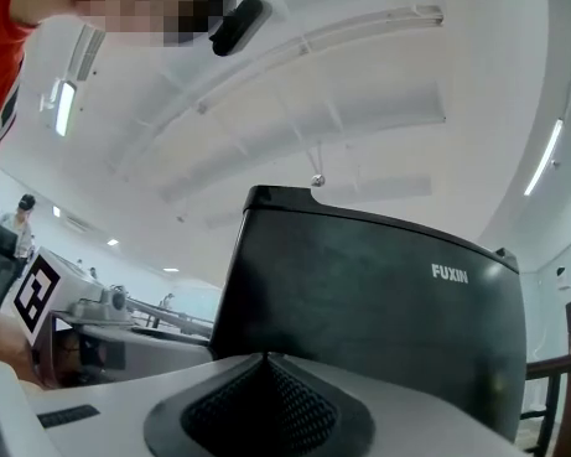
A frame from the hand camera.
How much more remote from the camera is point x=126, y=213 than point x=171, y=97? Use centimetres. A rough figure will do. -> ~193 cm
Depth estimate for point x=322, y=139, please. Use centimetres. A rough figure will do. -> ~268 cm
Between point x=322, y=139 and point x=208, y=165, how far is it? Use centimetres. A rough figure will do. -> ~217 cm
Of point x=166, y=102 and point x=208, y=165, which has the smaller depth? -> Point x=166, y=102
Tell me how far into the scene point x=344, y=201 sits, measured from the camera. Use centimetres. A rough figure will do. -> ~394 cm
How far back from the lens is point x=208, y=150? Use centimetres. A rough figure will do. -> ~313 cm
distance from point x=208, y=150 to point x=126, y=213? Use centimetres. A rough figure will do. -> ~313 cm
